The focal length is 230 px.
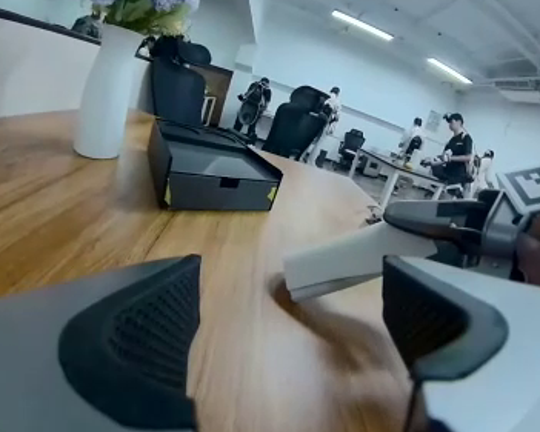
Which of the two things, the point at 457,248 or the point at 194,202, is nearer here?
the point at 457,248

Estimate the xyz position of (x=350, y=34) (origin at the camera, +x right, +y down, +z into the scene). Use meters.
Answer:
(1.774, -3.961, 3.903)

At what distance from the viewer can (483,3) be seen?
151.5cm

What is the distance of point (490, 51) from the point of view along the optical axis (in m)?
2.584

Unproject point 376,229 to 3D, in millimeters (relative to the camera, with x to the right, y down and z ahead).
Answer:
(115, 19, 246)

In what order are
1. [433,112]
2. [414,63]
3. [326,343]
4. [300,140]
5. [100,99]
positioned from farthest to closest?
1. [433,112]
2. [414,63]
3. [300,140]
4. [100,99]
5. [326,343]

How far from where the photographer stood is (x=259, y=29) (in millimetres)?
3606

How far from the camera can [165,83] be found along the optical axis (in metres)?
0.959

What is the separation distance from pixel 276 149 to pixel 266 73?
3.764m

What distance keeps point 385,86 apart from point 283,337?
19.290 feet

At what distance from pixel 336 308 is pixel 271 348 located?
0.335 ft

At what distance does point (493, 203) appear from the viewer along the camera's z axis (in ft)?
0.541

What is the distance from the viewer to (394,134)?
501.0 centimetres

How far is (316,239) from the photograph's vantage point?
414 millimetres

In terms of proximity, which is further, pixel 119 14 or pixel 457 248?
pixel 119 14

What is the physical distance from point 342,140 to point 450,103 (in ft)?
10.754

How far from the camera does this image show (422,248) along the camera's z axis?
0.715 feet

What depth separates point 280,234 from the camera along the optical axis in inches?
15.53

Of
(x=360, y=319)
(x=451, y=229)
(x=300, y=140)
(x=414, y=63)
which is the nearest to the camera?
(x=451, y=229)

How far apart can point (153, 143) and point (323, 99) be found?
134.0 centimetres

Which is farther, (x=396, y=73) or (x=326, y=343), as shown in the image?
(x=396, y=73)

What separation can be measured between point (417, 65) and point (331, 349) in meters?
6.412

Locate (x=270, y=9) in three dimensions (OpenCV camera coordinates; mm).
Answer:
(-93, -4296, 3647)
